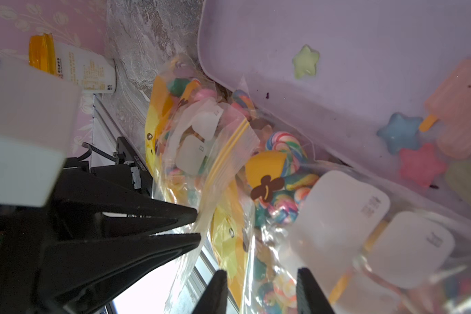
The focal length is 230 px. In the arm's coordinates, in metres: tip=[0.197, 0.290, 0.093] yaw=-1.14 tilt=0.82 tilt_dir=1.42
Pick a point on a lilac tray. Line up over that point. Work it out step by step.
Lilac tray: at (393, 13)
Going straight down, the gripper lands at: (293, 259)
Offset right in the picture ≈ 0.029 m
Offset up in the picture ≈ 0.120 m
Picture right, in the arm's axes = (cos(yaw), sin(yaw)) = (cos(-1.14), sin(-1.14)) = (0.418, -0.909)
Picture up, in the arm's axes = (-sin(yaw), cos(yaw)) = (0.909, 0.418)
Move = offset right × picture right + offset up × picture up = 0.029 × (0.418, -0.909) + 0.120 × (0.909, 0.418) = (0.121, 0.024) m
Goal = tip + move = (0.197, 0.290) + (0.121, 0.024) = (0.318, 0.314) m
Length of the move = √(0.121² + 0.024²) = 0.123 m
Lined up before the move (within 0.02 m)? 0.123 ≥ 0.02, so no
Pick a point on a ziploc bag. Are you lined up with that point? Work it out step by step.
Ziploc bag: at (432, 289)
Going straight down, the gripper lands at: (293, 259)
Offset right in the picture ≈ 0.054 m
Offset up in the picture ≈ 0.006 m (measured parallel to the ground, though from here the point appears below the landing spot)
Picture right, in the arm's axes = (cos(yaw), sin(yaw)) = (cos(-1.14), sin(-1.14)) = (0.418, -0.909)
Picture up, in the arm's axes = (-sin(yaw), cos(yaw)) = (0.909, 0.418)
Move = offset right × picture right + offset up × picture up = 0.054 × (0.418, -0.909) + 0.006 × (0.909, 0.418) = (0.028, -0.047) m
Goal = tip + move = (0.197, 0.290) + (0.028, -0.047) = (0.225, 0.243) m
Length of the move = √(0.028² + (-0.047)²) = 0.055 m
Lined up (within 0.02 m)? 0.055 ≥ 0.02, so no
